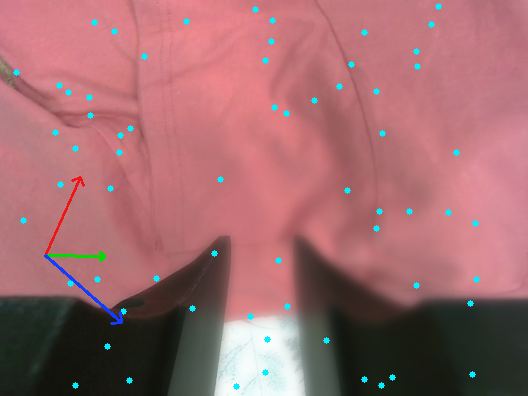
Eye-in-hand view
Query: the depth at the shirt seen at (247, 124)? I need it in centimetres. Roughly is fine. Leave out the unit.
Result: 24
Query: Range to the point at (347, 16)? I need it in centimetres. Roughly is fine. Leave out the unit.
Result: 22
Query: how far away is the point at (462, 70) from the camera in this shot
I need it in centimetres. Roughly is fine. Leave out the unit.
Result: 19
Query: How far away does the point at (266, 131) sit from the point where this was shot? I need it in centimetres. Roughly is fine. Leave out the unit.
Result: 24
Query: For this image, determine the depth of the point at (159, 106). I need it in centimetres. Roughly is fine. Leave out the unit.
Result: 23
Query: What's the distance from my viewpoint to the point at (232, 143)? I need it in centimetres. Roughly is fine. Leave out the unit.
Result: 24
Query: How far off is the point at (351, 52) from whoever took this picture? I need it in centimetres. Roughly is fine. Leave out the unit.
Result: 22
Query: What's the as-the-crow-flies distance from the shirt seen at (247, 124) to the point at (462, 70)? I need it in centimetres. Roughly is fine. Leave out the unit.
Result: 14
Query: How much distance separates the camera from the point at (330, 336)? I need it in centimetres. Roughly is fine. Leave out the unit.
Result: 7
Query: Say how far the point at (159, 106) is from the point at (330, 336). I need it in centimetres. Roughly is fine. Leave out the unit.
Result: 21
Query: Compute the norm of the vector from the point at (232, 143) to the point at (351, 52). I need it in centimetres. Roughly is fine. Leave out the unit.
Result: 10
